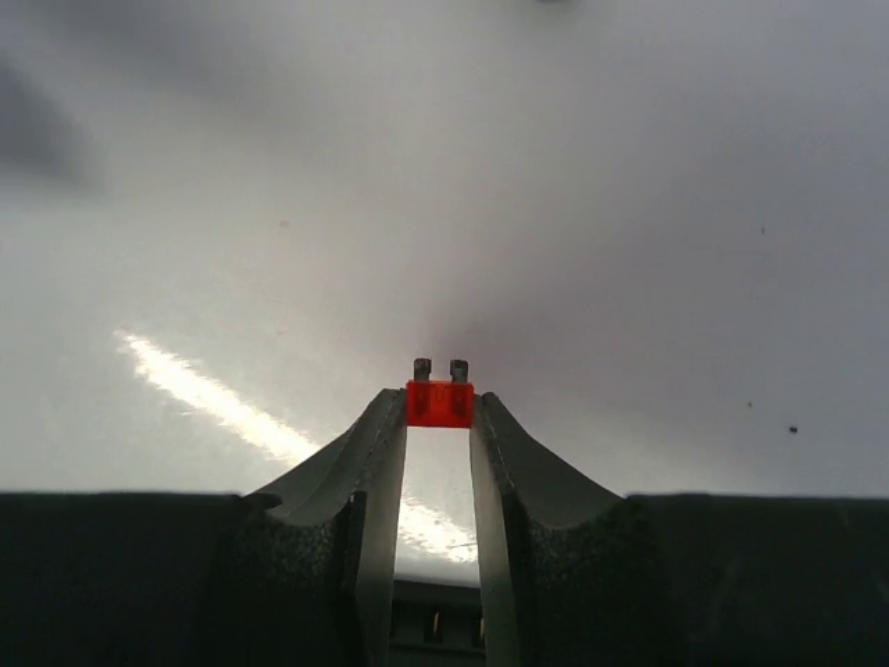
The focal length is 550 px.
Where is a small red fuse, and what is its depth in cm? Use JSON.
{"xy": [441, 403], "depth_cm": 14.4}
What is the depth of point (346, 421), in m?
0.174
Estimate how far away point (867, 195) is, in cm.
15.4
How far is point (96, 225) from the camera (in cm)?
16.3
